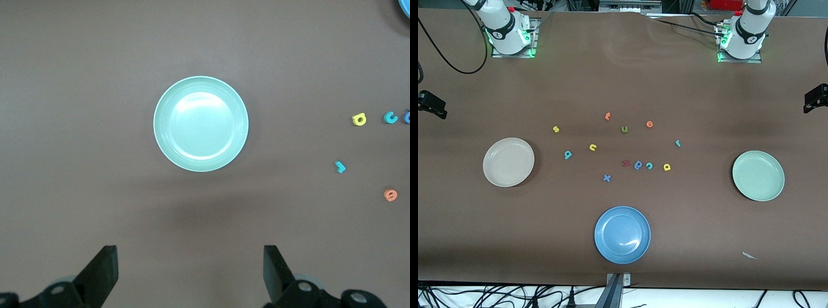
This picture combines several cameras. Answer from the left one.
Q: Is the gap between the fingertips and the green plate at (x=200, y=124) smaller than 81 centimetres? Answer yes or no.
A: Yes.
